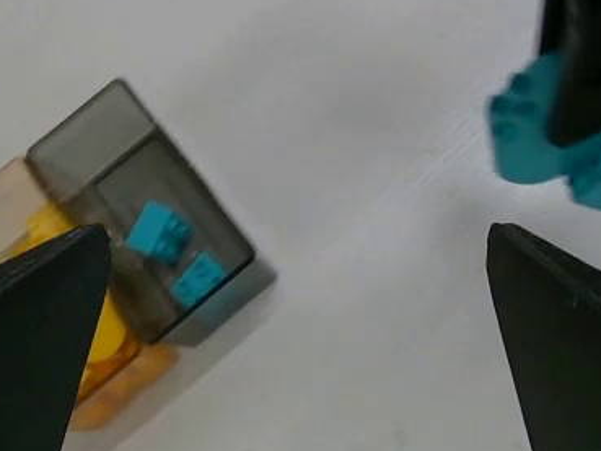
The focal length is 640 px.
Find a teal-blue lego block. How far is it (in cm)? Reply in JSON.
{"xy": [158, 236], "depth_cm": 40.5}
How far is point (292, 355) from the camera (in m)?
0.40
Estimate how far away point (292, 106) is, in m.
0.46
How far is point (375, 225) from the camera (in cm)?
41.4
